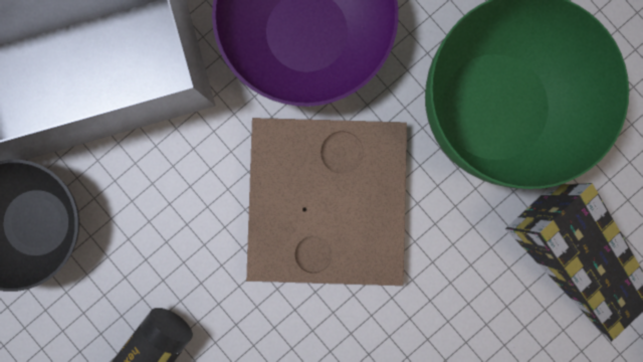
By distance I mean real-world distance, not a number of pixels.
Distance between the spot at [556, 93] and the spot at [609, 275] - 19.6 cm
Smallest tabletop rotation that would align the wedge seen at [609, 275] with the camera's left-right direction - 47 degrees
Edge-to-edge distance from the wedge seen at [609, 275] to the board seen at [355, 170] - 11.3 cm
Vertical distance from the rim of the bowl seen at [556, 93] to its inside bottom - 7.3 cm
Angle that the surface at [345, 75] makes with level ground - 37 degrees
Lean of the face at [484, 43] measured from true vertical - 43 degrees
